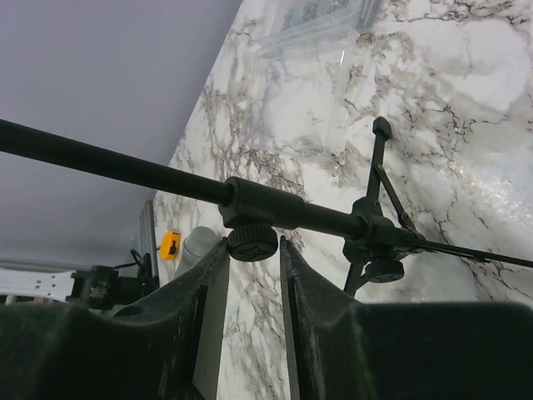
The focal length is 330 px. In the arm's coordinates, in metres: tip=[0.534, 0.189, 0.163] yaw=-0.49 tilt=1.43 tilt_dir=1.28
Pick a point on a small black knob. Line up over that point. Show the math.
Small black knob: at (252, 242)
Going straight down, the gripper lands at: (372, 271)
Error right in the image ≈ 0.012 m (measured parallel to the ground, though from here the point appears left of the landing spot)
Error up in the image ≈ -0.004 m
Image right, in the arm's axes = (cos(yaw), sin(yaw)) = (cos(-0.49), sin(-0.49)) = (0.882, -0.471)
Image up, in the arm's axes = (-sin(yaw), cos(yaw)) = (0.471, 0.882)
Move = error right × image right + error up × image up = 0.012 × (0.882, -0.471) + (-0.004) × (0.471, 0.882) = (0.009, -0.009) m
New position = tip + move = (0.534, 0.189) + (0.009, -0.009) = (0.543, 0.180) m
Distance to move = √(0.009² + (-0.009)²) = 0.013 m
Lined up already (within 0.02 m)? 0.013 < 0.02, so yes
